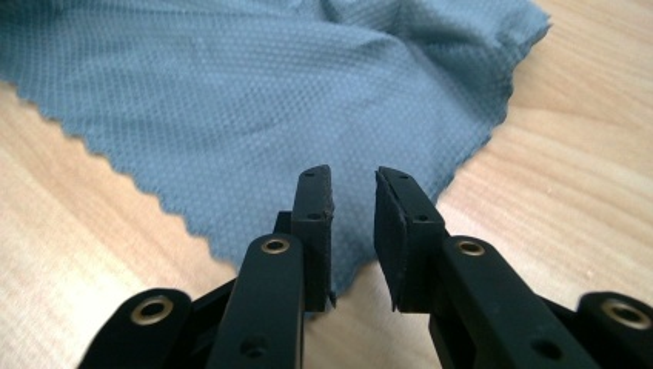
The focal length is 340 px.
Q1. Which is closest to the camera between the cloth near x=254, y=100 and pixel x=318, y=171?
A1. Going with pixel x=318, y=171.

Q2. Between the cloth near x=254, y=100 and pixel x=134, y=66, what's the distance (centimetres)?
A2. About 5.8 centimetres apart.

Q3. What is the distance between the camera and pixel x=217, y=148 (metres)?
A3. About 0.135 metres.

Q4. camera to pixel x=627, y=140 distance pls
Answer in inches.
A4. I'd say 5.9 inches.

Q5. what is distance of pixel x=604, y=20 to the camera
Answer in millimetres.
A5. It's 185 millimetres away.

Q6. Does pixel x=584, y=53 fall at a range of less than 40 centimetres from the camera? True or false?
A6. true

